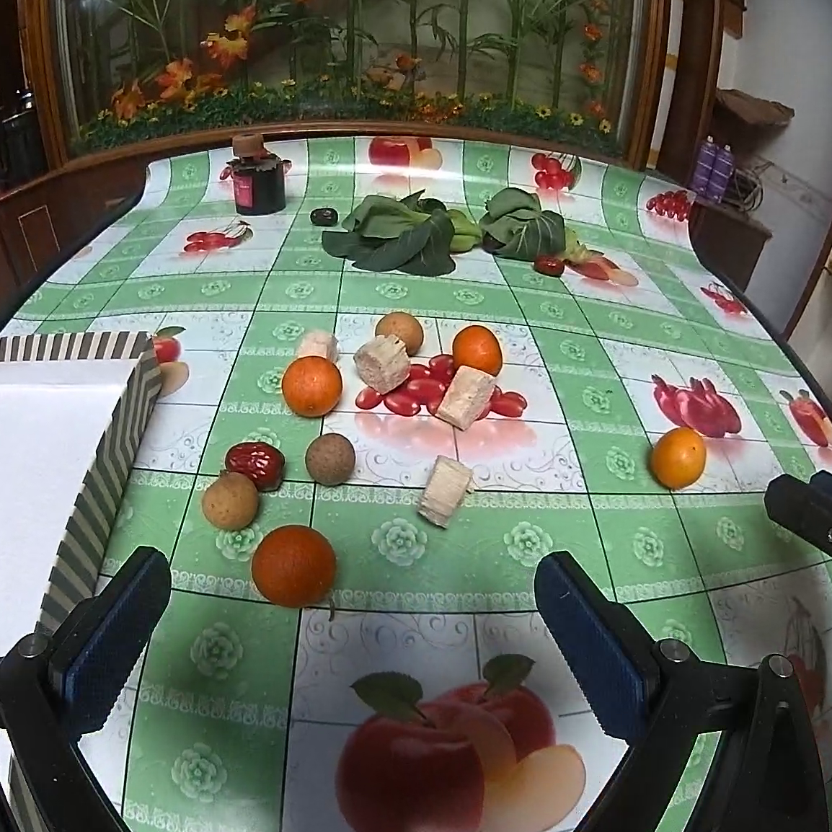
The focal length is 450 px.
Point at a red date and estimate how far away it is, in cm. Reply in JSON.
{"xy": [254, 463], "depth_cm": 19.0}
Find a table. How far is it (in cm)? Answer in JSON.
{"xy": [502, 303], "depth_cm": 31.1}
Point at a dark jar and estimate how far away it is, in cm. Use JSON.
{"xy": [260, 181], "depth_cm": 40.6}
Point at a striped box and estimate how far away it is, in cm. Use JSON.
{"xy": [120, 426], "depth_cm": 18.8}
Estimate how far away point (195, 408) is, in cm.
23.5
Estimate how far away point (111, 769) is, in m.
0.110
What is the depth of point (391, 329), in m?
0.247
